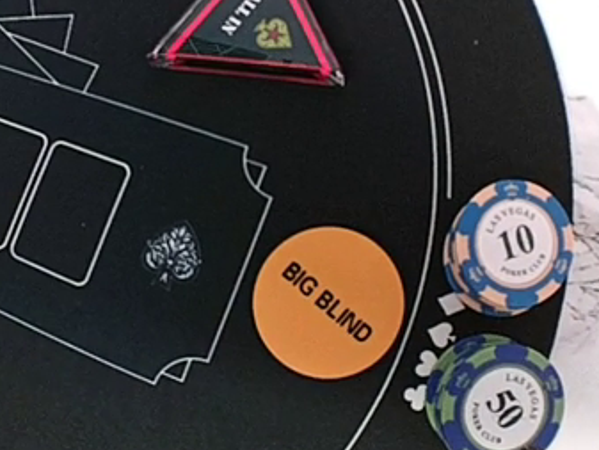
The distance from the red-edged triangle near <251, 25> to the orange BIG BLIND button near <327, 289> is 0.095 meters.
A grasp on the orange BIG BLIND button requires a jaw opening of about 0.048 meters.
